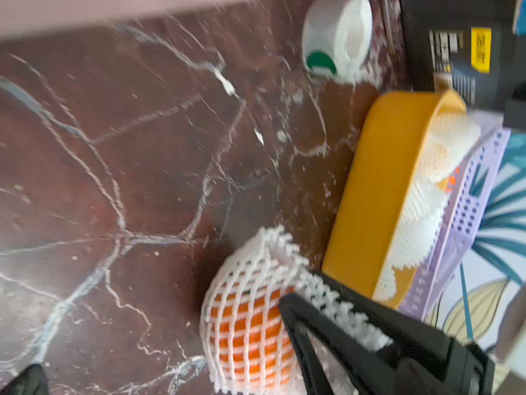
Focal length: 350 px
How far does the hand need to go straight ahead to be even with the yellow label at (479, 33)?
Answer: about 28 cm
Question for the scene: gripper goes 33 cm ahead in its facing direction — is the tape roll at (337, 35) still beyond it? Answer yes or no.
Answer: no
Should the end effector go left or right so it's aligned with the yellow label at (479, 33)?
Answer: right
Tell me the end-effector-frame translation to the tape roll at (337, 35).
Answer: 8 cm right, 6 cm up, 19 cm forward
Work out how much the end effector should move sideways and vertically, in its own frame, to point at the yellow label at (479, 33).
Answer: 24 cm right, 6 cm up
